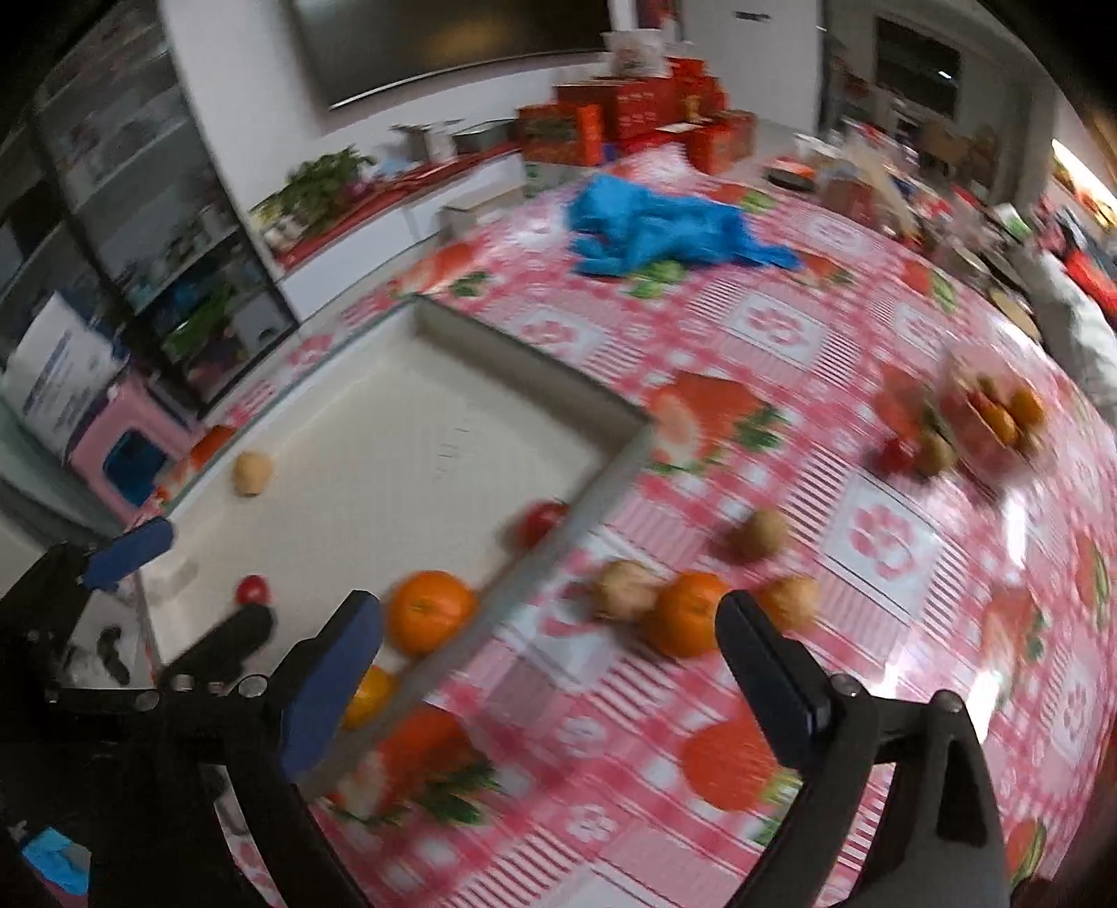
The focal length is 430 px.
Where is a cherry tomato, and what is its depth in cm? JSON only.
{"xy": [544, 515], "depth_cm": 19.3}
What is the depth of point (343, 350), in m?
0.268
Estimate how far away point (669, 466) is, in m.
0.223
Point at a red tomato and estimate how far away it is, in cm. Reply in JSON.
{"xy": [898, 455], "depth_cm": 18.8}
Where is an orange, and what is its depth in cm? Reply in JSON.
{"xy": [432, 603], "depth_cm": 16.2}
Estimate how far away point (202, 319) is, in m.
0.993
